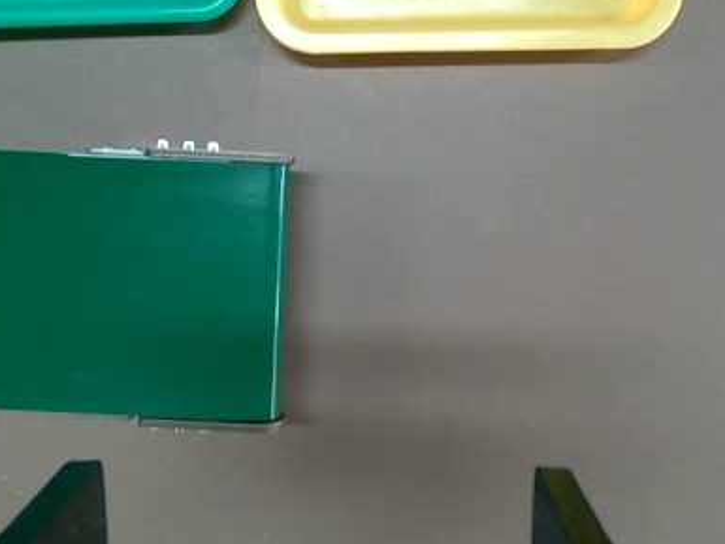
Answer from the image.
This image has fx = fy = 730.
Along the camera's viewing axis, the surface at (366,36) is 44.2 cm out.
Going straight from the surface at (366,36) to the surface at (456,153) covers 9.6 cm.
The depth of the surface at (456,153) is 47.4 cm.
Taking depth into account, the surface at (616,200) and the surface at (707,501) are 21.7 cm apart.
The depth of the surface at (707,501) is 50.5 cm.
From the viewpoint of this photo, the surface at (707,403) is 49.6 cm away.
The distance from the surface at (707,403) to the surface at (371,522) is 24.1 cm.
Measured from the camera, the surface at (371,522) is 50.8 cm away.
